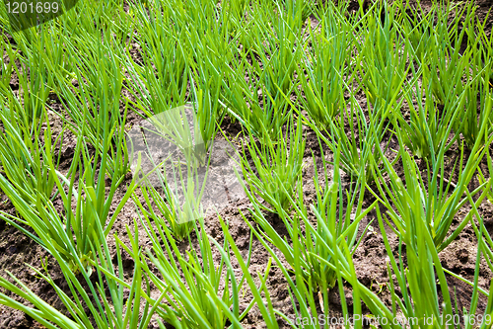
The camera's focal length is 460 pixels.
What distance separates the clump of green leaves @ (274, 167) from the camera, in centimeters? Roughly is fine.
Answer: 103 cm
